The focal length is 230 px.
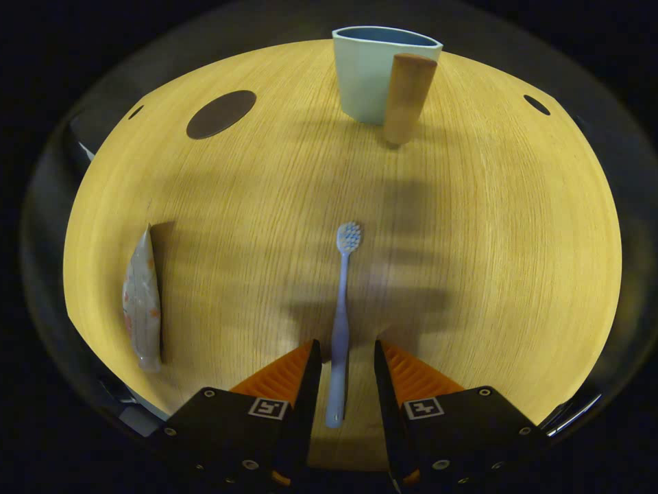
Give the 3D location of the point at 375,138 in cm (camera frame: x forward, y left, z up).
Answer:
(14.7, -3.4, 9.5)

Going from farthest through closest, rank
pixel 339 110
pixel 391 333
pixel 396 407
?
pixel 339 110 → pixel 391 333 → pixel 396 407

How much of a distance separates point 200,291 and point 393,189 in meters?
0.162

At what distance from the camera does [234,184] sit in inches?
6.03

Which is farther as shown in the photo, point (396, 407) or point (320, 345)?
point (320, 345)

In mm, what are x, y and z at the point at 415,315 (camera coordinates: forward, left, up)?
(124, -54, -49)

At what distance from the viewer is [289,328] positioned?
5.21 inches

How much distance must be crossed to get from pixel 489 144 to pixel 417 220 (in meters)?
0.115

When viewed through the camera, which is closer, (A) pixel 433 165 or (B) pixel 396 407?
(B) pixel 396 407

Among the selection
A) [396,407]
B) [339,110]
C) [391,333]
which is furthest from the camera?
[339,110]

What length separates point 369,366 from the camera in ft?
0.403

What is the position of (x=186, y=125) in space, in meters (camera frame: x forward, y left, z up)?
(0.179, 0.171, 0.162)

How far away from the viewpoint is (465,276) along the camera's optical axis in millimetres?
123

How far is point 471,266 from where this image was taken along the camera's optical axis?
0.123 meters

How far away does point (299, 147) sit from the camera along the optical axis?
15.1 centimetres

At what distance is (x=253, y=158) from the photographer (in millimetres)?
155

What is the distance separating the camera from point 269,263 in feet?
0.459

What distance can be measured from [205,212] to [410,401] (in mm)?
185

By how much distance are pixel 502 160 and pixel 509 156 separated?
0.014 meters

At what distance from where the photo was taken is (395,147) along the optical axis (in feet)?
0.469

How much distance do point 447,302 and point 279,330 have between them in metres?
0.111

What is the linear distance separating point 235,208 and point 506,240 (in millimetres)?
201
